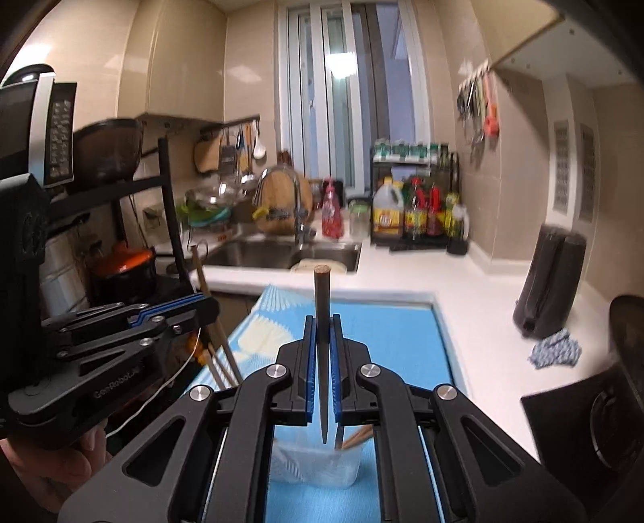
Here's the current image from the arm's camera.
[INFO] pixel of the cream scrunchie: not in view
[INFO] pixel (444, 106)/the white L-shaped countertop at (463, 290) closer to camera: the white L-shaped countertop at (463, 290)
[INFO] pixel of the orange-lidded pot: (129, 258)
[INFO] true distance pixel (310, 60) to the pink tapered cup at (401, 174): pink tapered cup not found
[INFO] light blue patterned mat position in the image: (403, 342)
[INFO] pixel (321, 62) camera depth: 101.6 cm
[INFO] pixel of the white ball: no white ball in view
